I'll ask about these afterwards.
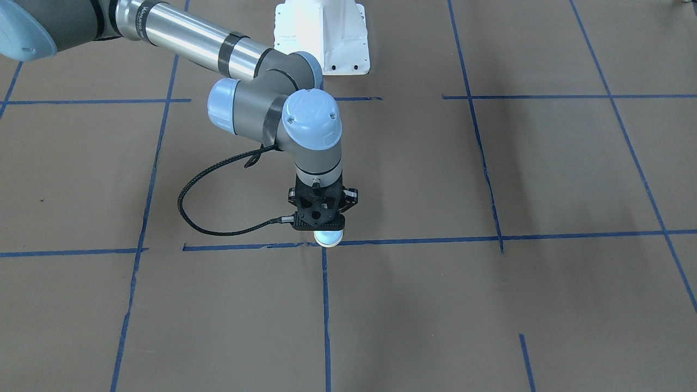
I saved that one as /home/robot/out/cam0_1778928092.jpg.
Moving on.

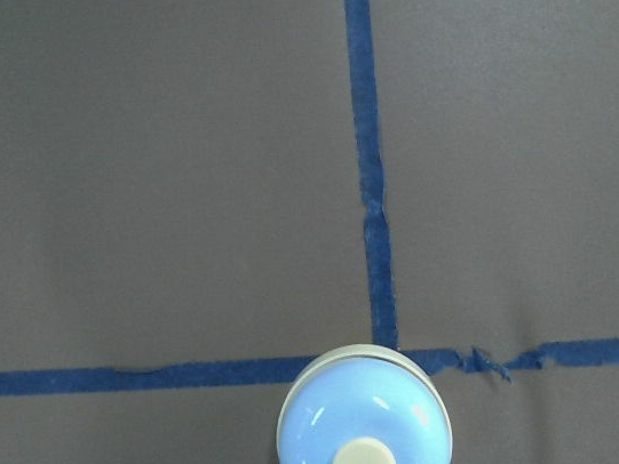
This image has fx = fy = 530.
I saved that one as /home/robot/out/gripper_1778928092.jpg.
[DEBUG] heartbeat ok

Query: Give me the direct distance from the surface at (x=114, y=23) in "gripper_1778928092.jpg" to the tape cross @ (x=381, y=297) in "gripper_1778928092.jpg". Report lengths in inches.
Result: distance from the surface at (x=114, y=23) in "gripper_1778928092.jpg" to the tape cross @ (x=381, y=297) in "gripper_1778928092.jpg" is roughly 6.2 inches
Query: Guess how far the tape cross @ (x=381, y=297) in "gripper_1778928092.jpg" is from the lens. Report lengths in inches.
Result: The range from the camera to the tape cross @ (x=381, y=297) in "gripper_1778928092.jpg" is 8.1 inches.
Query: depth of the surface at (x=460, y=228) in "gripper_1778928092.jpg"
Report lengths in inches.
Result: Along the camera's viewing axis, the surface at (x=460, y=228) in "gripper_1778928092.jpg" is 8.0 inches out.
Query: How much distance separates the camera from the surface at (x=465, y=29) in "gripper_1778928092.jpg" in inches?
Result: Seen from the camera, the surface at (x=465, y=29) in "gripper_1778928092.jpg" lies at a depth of 8.2 inches.
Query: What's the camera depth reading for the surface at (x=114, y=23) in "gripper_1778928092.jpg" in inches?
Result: From where the picture was taken, the surface at (x=114, y=23) in "gripper_1778928092.jpg" is about 8.8 inches away.
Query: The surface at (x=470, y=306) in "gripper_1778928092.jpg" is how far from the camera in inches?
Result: The distance between the camera and the surface at (x=470, y=306) in "gripper_1778928092.jpg" comes out to 7.9 inches.
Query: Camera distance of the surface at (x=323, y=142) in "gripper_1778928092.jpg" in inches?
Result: The depth of the surface at (x=323, y=142) in "gripper_1778928092.jpg" is 8.3 inches.
